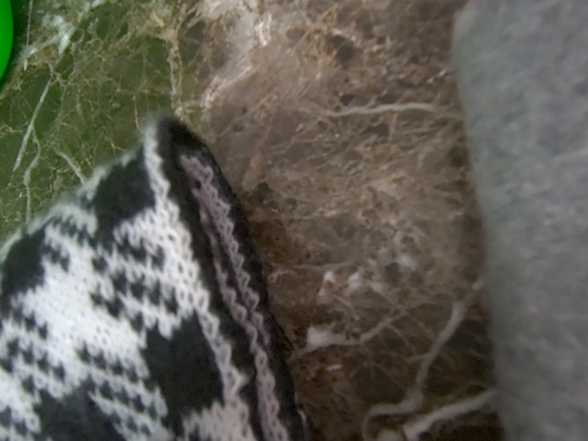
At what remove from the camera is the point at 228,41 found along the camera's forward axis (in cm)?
14.1

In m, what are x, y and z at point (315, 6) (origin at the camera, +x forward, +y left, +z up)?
(0.130, -0.007, 0.066)

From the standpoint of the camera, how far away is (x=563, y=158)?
0.07m

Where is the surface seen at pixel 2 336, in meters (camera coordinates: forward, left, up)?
(0.099, 0.084, -0.031)

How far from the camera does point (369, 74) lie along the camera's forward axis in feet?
0.39

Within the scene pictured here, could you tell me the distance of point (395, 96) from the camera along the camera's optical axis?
11.5 cm

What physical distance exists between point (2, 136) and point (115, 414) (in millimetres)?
159

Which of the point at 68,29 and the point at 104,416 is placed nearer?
the point at 104,416

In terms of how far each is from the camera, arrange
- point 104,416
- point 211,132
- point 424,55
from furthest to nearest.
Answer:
point 211,132 → point 424,55 → point 104,416

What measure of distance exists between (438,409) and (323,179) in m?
0.07

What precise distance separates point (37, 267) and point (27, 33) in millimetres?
143

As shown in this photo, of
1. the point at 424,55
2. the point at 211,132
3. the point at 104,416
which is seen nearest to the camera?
the point at 104,416

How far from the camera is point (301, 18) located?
13.1 cm

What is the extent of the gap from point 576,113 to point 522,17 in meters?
0.02

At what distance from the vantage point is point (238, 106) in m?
0.13

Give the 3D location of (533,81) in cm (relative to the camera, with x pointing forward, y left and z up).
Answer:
(7.2, -4.4, 2.3)

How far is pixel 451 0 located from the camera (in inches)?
4.51

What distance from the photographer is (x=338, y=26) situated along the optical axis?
0.413ft

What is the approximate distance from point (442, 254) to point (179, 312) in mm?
72

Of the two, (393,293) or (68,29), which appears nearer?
(393,293)

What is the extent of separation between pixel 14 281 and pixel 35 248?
11 millimetres

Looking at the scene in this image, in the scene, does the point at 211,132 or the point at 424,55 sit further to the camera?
the point at 211,132

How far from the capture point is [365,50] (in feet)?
0.40
